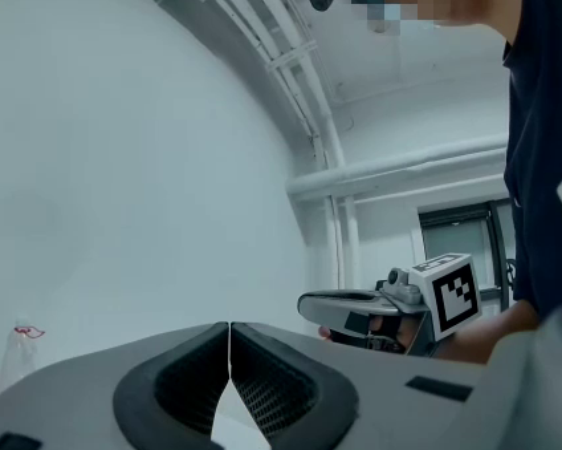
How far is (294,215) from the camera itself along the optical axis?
6.662 feet

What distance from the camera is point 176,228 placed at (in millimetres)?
701

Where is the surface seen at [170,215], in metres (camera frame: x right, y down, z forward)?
(-0.417, -0.036, 0.680)

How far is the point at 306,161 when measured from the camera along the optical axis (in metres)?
2.284

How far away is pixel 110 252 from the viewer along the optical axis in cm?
44.3

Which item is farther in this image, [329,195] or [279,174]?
[329,195]

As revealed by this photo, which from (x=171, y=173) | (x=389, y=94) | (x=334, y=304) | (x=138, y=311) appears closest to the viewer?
(x=334, y=304)

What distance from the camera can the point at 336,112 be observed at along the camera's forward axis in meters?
2.299

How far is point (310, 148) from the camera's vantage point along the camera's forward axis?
2.308 meters

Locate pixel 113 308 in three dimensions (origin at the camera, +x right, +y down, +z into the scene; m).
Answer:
(-0.469, 0.252, 0.420)

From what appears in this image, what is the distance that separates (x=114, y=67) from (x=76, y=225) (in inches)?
25.25

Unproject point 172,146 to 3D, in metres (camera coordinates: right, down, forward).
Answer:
(-0.444, -0.341, 0.730)

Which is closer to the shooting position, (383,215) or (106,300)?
(106,300)

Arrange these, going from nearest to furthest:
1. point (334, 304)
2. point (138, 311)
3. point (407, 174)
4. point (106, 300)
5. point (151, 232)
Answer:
point (334, 304) → point (106, 300) → point (138, 311) → point (151, 232) → point (407, 174)

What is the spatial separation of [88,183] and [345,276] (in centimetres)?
197.0

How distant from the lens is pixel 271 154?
172.6 cm

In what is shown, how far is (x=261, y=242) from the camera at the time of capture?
4.322ft

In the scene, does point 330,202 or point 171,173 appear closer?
point 171,173

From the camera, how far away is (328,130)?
1910mm

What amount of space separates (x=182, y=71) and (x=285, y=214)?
4.369ft

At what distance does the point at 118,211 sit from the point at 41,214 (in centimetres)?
22.9

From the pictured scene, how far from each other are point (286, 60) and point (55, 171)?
1.665m

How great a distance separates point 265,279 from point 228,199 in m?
0.588
